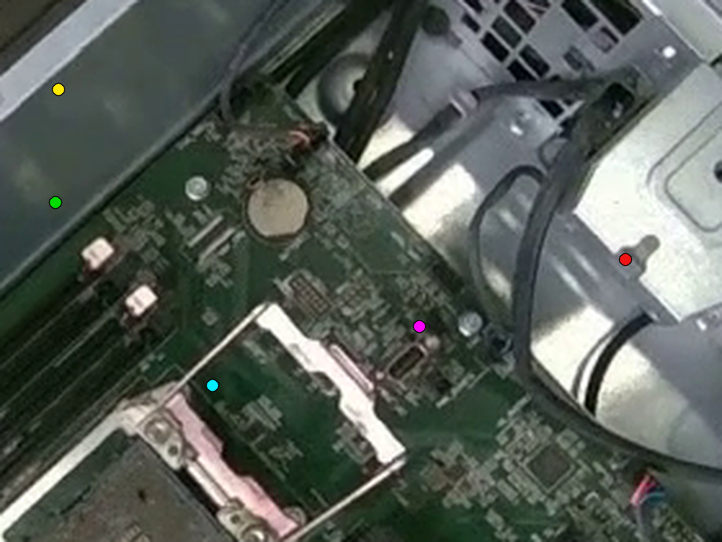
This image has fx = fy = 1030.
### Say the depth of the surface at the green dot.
It's 30.0 cm away.

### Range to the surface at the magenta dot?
The surface at the magenta dot sits about 34.7 cm away.

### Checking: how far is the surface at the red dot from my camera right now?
It's 27.4 cm away.

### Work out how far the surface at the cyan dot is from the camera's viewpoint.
Roughly 33.3 cm from the viewpoint.

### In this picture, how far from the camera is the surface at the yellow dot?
That's 20.7 cm.

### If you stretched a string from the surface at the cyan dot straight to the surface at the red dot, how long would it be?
Roughly 13.5 cm.

